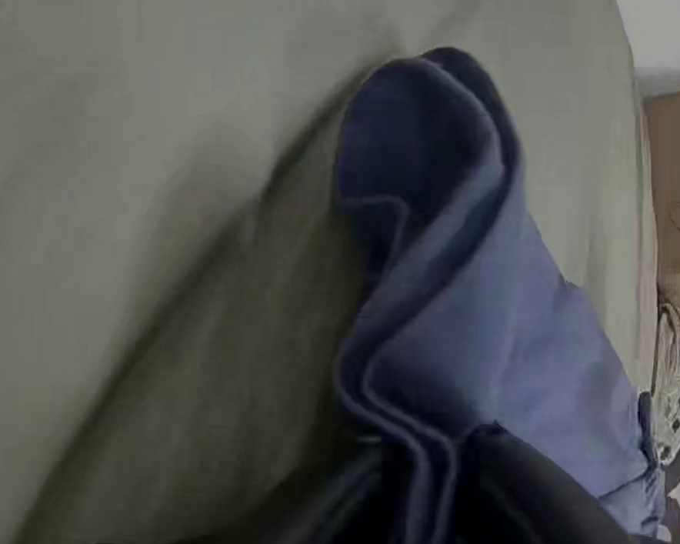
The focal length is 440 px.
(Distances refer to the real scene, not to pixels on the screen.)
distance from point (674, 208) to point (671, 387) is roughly 45 centimeters
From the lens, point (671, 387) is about 76 centimeters away.
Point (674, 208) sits 85 centimeters from the camera.
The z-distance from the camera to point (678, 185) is 86 centimeters.
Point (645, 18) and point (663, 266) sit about 65 centimeters from each other.
